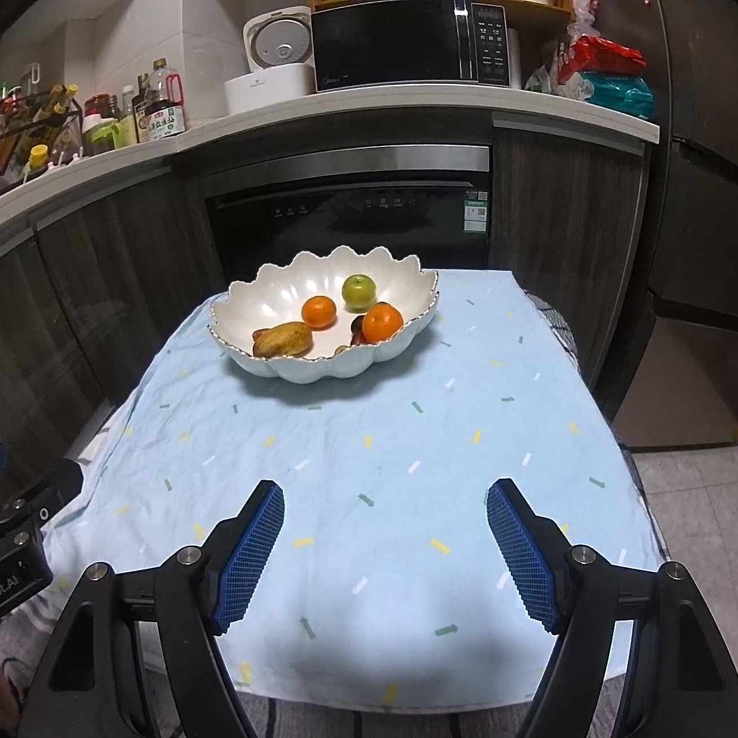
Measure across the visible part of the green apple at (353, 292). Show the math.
Physical span: about 4.7 cm
Edges: (341, 292), (376, 292)
Span in the image = 376 - 341 = 35 px
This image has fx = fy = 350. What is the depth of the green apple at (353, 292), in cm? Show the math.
Depth = focal length * physical span / span in the image = 350 * 4.7 / 35 = 47.0 cm
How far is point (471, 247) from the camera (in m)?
0.632
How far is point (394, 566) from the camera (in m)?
0.219
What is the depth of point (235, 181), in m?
0.572
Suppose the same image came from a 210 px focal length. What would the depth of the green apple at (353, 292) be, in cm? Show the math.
Depth = focal length * physical span / span in the image = 210 * 4.7 / 35 = 28.2 cm
